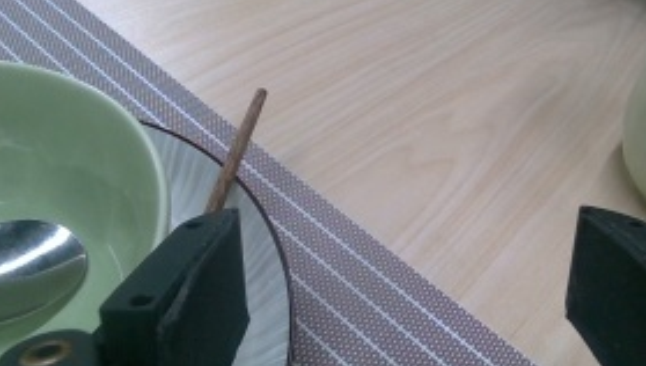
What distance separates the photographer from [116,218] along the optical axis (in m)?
0.17

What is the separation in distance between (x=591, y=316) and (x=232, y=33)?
26.7cm

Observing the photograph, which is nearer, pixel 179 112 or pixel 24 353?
pixel 24 353

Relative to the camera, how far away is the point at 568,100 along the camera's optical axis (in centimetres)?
29.8

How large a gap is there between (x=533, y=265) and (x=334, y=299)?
9.1cm

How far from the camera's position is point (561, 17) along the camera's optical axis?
36.5cm

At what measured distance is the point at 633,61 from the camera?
1.104ft

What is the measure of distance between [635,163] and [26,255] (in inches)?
10.17

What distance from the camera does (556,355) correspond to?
0.19m

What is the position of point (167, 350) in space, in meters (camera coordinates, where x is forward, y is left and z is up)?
(0.066, 0.020, -0.022)

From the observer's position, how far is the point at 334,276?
202 mm

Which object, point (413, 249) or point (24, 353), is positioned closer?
point (24, 353)

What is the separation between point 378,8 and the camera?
0.34 m

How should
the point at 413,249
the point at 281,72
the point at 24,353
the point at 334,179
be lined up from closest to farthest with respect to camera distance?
the point at 24,353 → the point at 413,249 → the point at 334,179 → the point at 281,72

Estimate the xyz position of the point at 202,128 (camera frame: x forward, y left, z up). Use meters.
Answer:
(0.252, 0.058, 0.026)

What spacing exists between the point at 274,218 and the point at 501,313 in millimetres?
103

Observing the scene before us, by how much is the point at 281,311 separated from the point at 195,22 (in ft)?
0.71

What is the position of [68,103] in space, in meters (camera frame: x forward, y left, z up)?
(0.154, 0.074, 0.023)

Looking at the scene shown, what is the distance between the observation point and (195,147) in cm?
19.6

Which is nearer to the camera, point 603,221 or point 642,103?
point 603,221

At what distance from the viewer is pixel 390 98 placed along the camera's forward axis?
0.28 metres

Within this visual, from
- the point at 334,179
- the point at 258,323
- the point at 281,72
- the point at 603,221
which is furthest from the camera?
the point at 281,72

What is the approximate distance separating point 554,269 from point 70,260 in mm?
192
